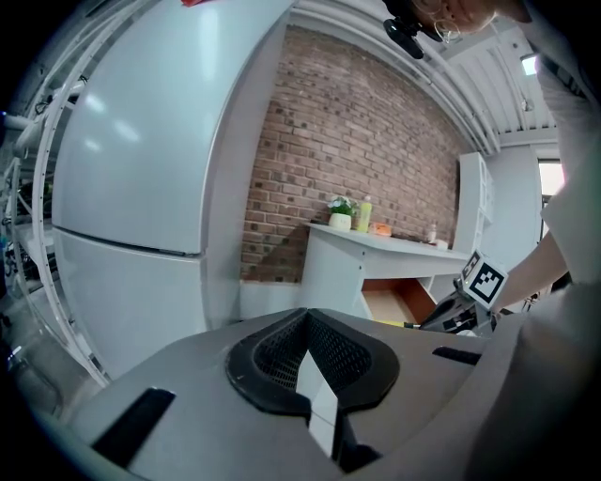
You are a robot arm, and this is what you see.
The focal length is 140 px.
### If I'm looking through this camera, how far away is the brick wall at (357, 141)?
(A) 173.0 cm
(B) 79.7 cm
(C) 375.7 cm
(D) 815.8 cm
B

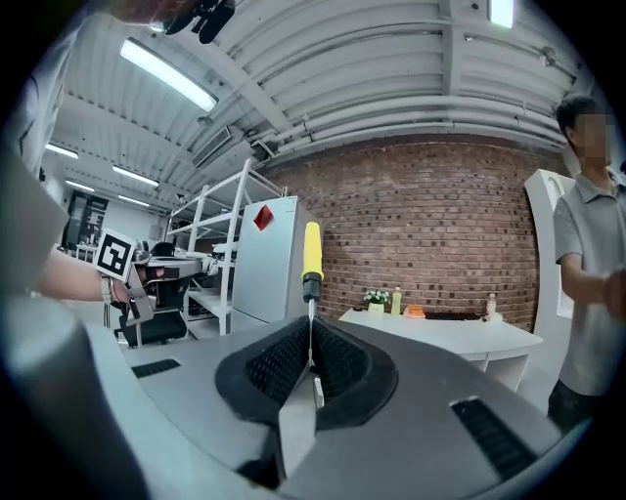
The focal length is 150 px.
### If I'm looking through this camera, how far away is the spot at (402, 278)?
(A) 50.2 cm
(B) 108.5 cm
B

